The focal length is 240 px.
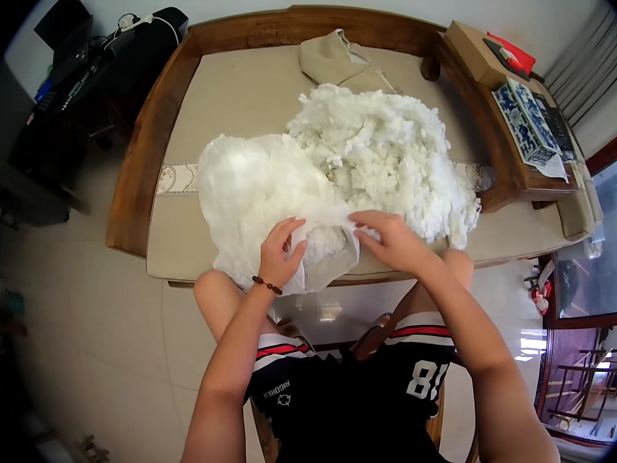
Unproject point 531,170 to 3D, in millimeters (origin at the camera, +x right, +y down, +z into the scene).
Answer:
(595, -160, 406)

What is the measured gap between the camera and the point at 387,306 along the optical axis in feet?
3.045

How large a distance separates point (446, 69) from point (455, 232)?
0.640 m

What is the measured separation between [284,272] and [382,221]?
0.689 feet

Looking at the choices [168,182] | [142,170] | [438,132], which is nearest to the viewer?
[438,132]

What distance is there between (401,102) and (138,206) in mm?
672

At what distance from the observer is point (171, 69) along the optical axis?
55.8 centimetres

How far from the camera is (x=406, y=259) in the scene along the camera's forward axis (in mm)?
345

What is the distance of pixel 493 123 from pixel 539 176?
20.4 cm

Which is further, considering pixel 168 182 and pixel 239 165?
pixel 168 182

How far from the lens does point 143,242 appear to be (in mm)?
534

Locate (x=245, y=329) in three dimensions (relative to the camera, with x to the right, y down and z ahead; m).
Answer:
(-0.113, 0.174, 0.386)

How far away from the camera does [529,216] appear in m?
0.611

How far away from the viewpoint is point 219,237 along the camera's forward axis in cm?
52.2

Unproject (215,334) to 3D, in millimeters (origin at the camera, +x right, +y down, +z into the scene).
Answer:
(-203, 221, 449)

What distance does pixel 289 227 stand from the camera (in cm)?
46.7

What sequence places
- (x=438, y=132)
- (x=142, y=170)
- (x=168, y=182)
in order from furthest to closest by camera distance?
1. (x=168, y=182)
2. (x=142, y=170)
3. (x=438, y=132)

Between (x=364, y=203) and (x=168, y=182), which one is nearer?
(x=364, y=203)

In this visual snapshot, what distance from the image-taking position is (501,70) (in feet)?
1.316

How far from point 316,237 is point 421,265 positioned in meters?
0.259

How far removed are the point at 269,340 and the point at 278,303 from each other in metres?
0.654

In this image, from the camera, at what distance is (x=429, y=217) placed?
1.524ft

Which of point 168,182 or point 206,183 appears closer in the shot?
point 206,183
